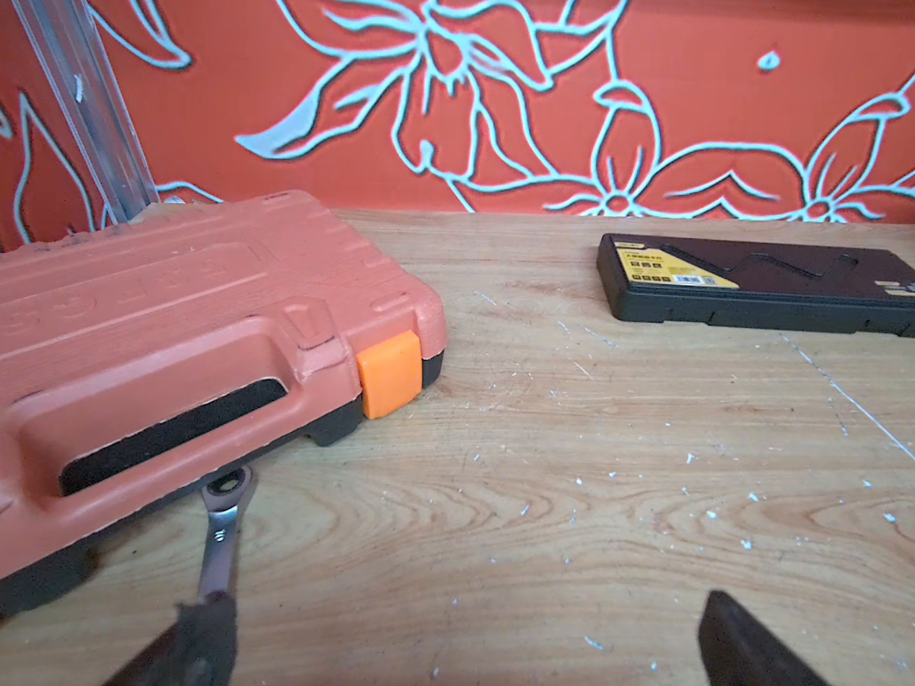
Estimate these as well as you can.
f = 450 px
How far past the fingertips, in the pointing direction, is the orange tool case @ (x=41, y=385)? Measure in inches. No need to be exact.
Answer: 3 inches
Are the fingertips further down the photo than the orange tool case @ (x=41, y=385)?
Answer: yes
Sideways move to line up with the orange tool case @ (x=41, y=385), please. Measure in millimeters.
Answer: 166 millimeters to the left
